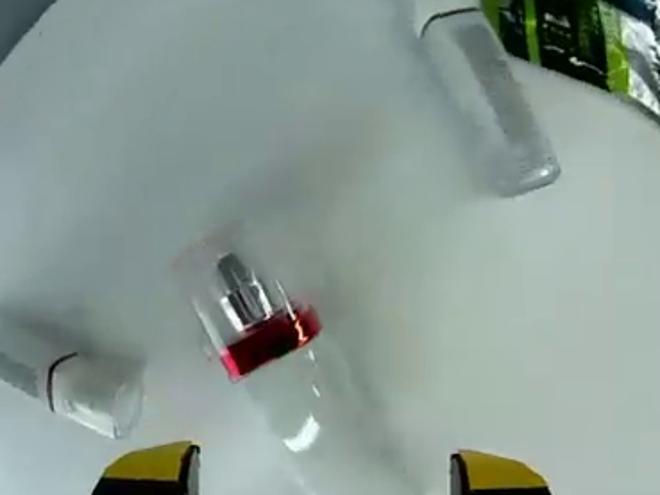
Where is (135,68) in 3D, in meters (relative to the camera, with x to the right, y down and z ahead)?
(-0.097, -0.093, 0.159)

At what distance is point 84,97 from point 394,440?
23.5cm

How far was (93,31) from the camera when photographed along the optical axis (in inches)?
6.26

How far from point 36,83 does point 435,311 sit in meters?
0.254

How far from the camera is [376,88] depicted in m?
0.158

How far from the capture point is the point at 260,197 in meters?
0.158

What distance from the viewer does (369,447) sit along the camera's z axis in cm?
15.9

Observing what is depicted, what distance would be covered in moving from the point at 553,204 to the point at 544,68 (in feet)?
0.236

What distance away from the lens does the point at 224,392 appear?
159mm

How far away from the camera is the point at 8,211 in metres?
0.160

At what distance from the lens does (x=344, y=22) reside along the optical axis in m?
0.158

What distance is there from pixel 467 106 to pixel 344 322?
104 mm

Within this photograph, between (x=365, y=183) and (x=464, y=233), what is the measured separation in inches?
1.88

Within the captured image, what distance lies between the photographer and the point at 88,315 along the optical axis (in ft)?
0.524

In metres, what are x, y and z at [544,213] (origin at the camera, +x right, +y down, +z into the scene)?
(0.101, -0.018, 0.157)

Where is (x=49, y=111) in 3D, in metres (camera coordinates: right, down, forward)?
(-0.155, -0.081, 0.159)

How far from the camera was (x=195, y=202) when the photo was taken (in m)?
0.159

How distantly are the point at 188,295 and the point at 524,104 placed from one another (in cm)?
16.3
